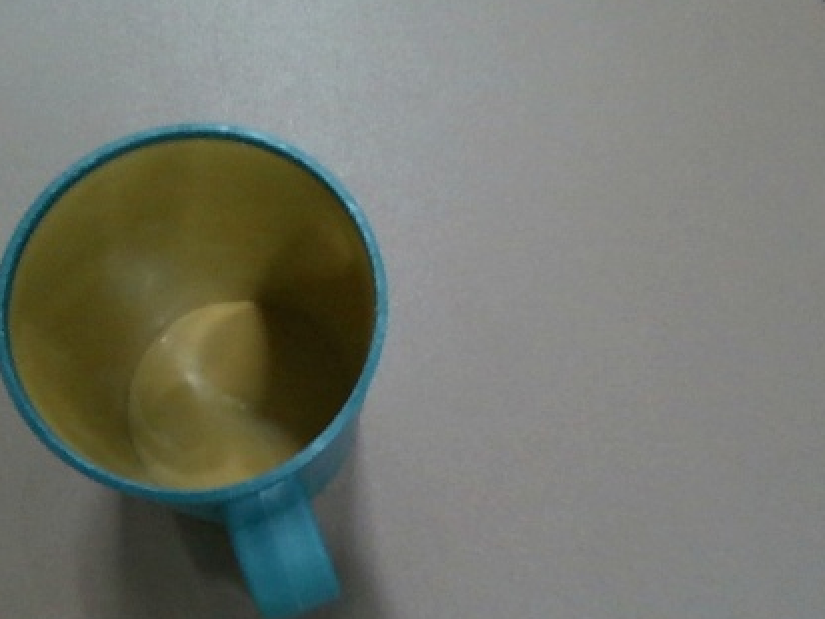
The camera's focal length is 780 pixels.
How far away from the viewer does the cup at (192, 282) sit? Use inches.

~9.2 in

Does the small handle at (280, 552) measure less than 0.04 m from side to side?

Yes

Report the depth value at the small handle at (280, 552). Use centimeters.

~15.6 cm

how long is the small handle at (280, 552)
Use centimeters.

~2.6 cm

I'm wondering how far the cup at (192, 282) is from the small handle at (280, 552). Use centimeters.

~10.8 cm

